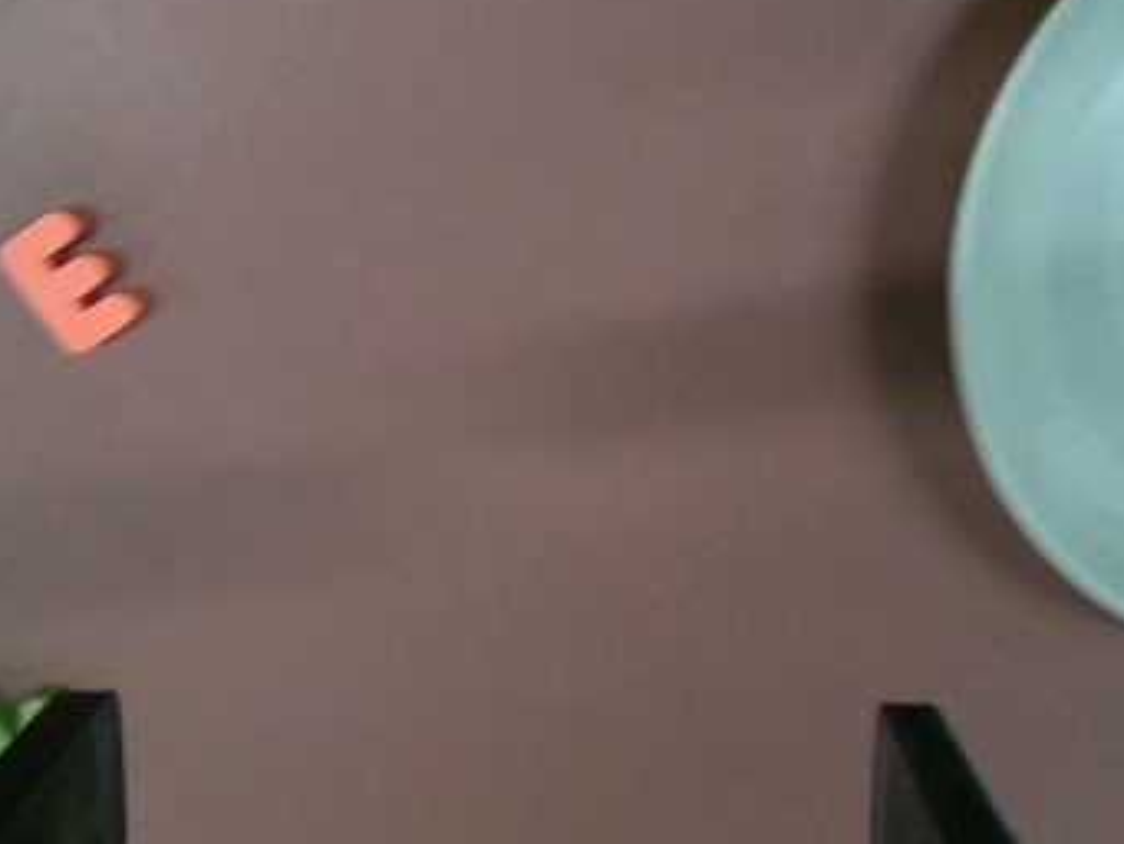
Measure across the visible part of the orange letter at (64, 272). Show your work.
Actual size ≈ 3.3 cm
Edge pixels: (29, 224), (112, 339)
Apparent size = √((112 - 29)² + (339 - 224)²) = 142 px
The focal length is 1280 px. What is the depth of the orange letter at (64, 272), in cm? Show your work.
Depth = focal length · actual size / apparent size = 1280 · 3.3 / 142 = 29.7 cm
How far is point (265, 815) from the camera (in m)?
0.340
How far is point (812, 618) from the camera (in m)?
0.331
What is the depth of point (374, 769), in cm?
33.8
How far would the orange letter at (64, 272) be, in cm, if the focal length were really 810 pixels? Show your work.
Depth = focal length · actual size / apparent size = 810 · 3.3 / 142 = 18.8 cm
